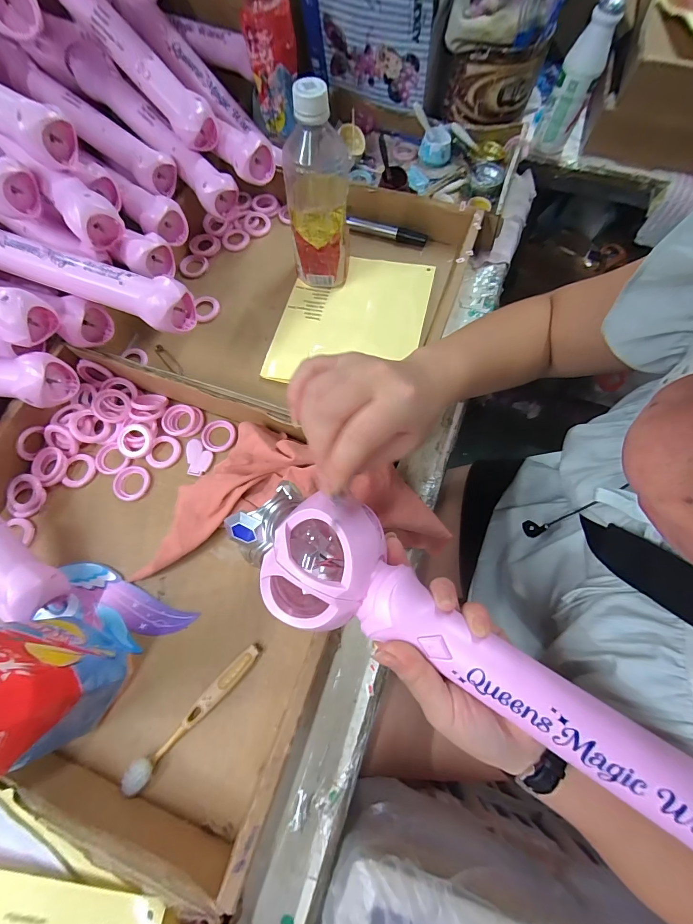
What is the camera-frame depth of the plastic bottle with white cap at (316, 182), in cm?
39.0
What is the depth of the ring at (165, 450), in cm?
39.0
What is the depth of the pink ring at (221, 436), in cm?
39.8
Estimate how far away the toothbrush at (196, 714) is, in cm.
30.6
